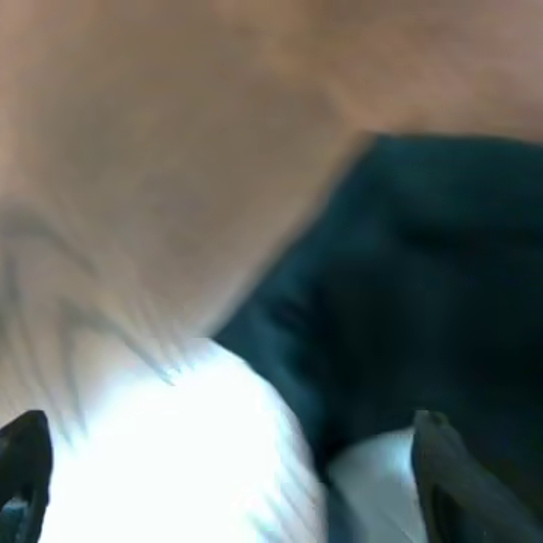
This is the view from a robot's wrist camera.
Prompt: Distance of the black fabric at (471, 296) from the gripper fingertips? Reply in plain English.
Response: That's about 21.6 centimeters.

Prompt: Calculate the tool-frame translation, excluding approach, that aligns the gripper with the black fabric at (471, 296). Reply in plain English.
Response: Go 13.1 centimeters right and 5.2 centimeters down.

